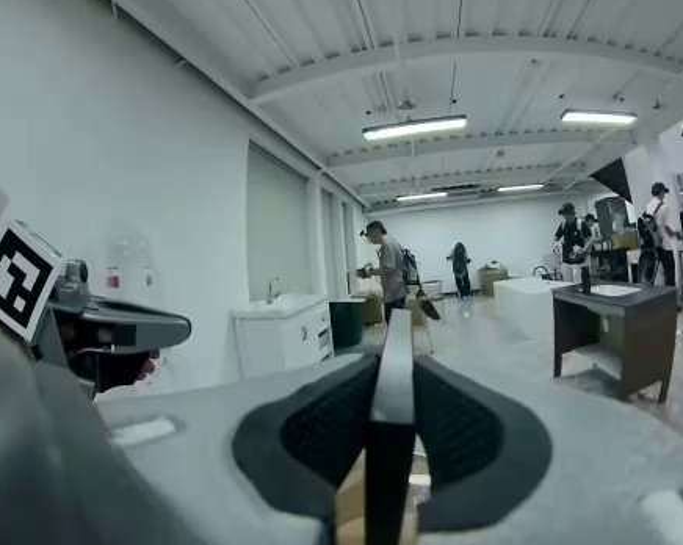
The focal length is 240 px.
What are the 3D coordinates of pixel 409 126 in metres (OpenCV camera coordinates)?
(0.695, -1.592, 2.193)

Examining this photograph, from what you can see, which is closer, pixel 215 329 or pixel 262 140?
pixel 215 329

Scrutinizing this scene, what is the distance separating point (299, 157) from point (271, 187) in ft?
2.50

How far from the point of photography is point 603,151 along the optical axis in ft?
7.84

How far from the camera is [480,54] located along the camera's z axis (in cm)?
118.4

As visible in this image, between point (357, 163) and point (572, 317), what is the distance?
3.44 metres

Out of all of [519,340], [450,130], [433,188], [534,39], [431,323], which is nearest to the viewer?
[534,39]

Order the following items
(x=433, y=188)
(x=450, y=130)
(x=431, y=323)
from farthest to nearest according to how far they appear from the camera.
1. (x=433, y=188)
2. (x=431, y=323)
3. (x=450, y=130)

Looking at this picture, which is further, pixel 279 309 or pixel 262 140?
pixel 262 140

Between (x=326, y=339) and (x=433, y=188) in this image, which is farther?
(x=433, y=188)

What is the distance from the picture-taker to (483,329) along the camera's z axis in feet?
9.89

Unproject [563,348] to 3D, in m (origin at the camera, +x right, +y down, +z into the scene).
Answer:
(1.723, 0.698, 1.386)

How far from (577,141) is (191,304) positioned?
5325 mm

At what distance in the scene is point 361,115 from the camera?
8.191 feet

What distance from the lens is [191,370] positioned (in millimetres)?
1658

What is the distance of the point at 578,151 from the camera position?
2647mm

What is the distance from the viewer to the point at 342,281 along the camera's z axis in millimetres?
4650

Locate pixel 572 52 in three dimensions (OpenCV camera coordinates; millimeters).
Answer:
(1866, -1831, 851)

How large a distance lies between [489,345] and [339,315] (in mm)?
1900

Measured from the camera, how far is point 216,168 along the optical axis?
192.7 centimetres

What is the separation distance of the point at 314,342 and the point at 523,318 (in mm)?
2543

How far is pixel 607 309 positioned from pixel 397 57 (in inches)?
89.62

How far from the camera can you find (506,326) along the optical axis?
9.439 ft
